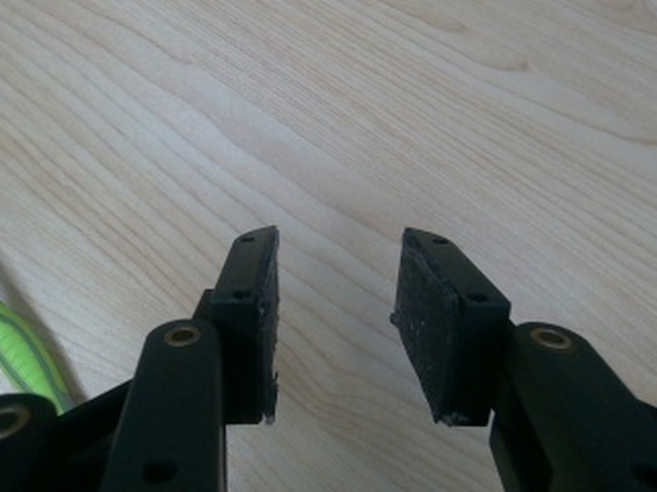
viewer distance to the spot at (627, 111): 0.210 meters
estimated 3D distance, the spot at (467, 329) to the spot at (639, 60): 0.216 meters
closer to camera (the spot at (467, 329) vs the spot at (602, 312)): The spot at (467, 329)
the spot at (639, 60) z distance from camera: 0.221 meters
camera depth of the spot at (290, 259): 0.166 meters
